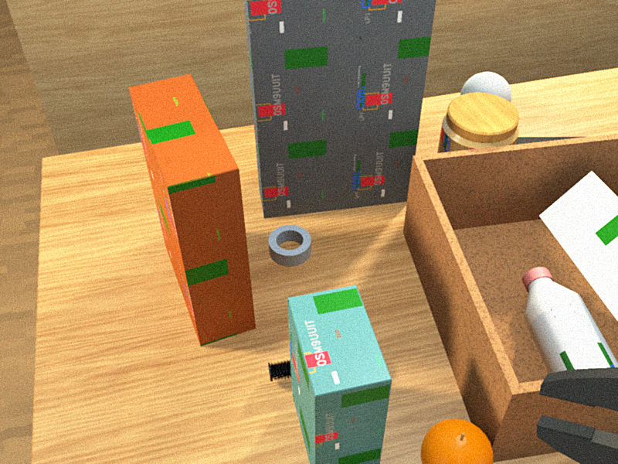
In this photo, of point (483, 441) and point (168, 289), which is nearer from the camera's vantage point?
point (483, 441)

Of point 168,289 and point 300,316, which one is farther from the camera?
point 168,289

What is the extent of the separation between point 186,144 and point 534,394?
0.358 meters

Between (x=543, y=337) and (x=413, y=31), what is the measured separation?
0.333m

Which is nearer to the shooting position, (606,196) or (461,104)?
(606,196)

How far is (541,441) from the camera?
2.001ft

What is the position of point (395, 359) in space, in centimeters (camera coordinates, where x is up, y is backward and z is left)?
(-13.2, -70.4, -8.9)

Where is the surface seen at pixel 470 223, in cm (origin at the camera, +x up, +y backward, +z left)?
(1.0, -82.7, -19.6)

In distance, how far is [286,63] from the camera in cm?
69.8

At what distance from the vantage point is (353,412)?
0.533 meters

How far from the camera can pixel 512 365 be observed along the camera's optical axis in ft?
2.278

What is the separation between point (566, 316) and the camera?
2.170 ft

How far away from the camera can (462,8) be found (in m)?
1.131

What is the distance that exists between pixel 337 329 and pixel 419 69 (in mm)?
326

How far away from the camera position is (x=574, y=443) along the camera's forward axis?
448mm

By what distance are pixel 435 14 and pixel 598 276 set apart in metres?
0.612

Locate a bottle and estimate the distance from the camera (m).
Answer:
(562, 325), 0.657 m

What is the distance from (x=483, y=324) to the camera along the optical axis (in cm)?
58.6
